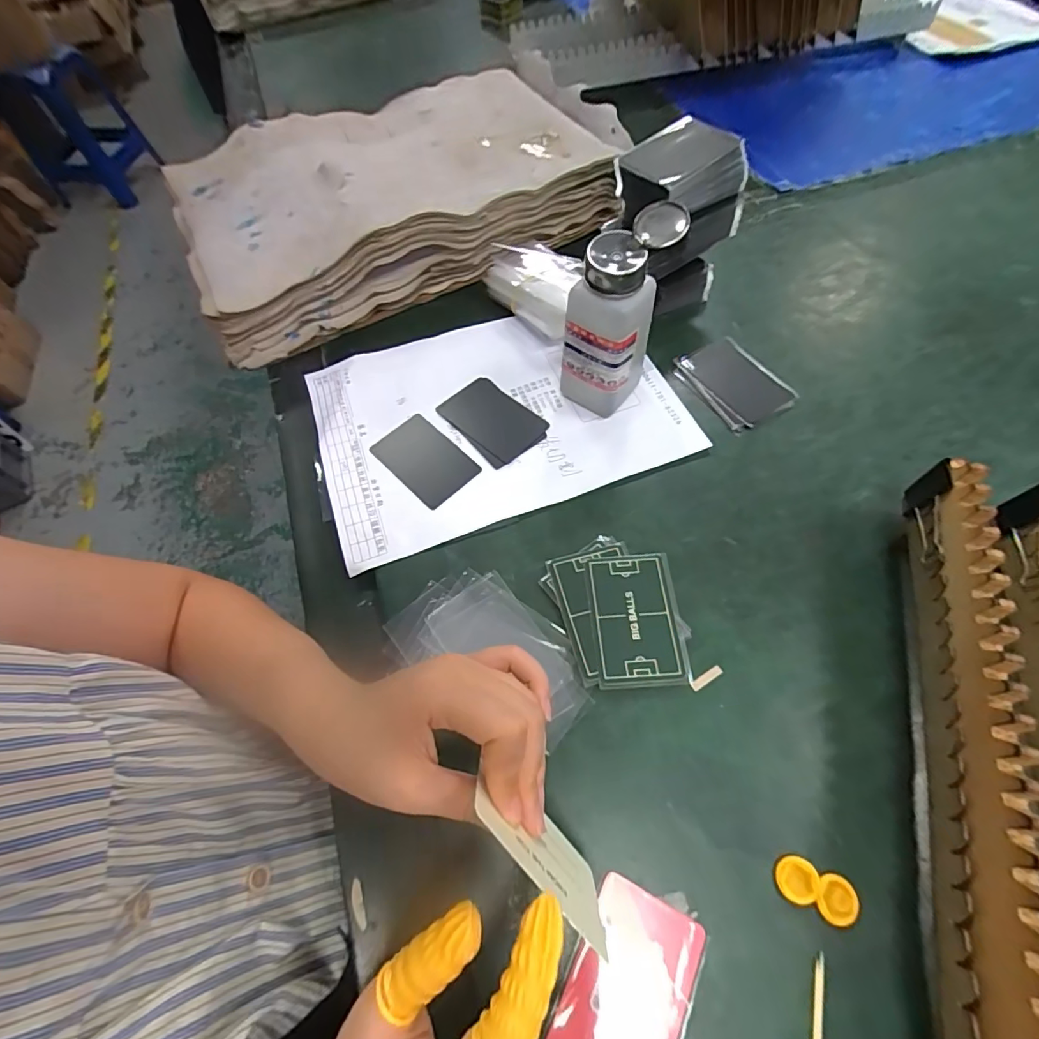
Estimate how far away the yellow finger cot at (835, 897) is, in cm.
25.2
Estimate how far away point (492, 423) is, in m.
0.417
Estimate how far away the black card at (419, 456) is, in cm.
40.4
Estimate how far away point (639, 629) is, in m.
0.322
